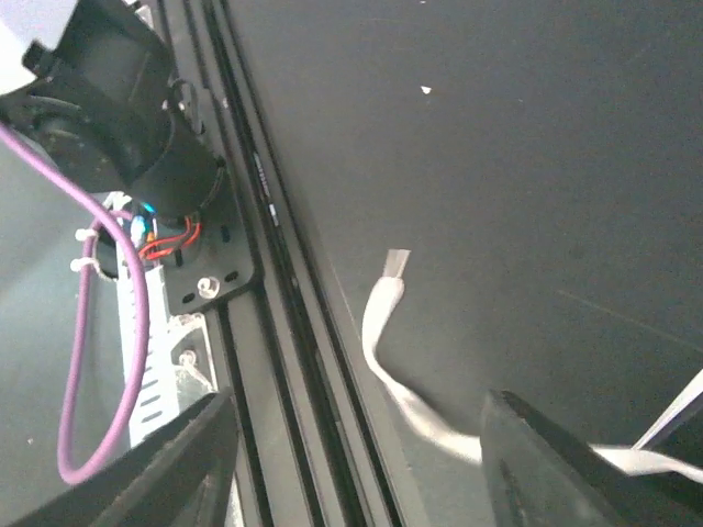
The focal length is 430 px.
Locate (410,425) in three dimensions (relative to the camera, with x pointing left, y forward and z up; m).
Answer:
(-0.034, 0.228, -0.085)

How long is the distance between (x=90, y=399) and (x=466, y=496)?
0.857ft

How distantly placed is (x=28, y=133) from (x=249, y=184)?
0.138m

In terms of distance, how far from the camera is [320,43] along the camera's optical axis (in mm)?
365

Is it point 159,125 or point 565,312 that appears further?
point 159,125

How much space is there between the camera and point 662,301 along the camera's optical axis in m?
0.208

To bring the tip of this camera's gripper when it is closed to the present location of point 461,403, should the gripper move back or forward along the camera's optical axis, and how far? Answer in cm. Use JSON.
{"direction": "forward", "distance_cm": 12.8}

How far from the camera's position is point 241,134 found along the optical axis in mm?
349

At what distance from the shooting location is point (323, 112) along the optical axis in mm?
333

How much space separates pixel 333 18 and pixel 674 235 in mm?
309

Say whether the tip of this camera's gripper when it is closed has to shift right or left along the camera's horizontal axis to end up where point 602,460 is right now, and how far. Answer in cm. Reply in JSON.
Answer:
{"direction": "right", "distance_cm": 3.4}

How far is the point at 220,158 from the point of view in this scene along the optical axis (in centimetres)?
33.0

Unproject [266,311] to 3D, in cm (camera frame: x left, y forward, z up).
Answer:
(5.4, 28.6, -3.1)

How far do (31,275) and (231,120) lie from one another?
0.228 meters

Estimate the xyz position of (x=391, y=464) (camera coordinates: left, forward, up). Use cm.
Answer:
(-2.3, 22.3, -10.5)

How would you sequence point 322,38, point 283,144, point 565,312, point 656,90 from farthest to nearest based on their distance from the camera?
point 322,38, point 283,144, point 656,90, point 565,312

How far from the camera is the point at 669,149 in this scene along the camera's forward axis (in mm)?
233

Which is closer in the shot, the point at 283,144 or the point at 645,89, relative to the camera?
the point at 645,89

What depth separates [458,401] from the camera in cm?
22.4

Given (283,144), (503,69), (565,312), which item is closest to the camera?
(565,312)

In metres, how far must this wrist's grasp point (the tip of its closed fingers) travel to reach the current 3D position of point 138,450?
0.046

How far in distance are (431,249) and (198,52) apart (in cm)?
31.9

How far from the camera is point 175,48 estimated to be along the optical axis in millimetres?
427

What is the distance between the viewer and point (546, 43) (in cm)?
28.6

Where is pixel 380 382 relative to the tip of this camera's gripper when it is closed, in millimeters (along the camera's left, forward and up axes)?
(-16, 147, -33)

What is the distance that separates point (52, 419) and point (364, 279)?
253mm

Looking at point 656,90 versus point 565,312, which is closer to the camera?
point 565,312
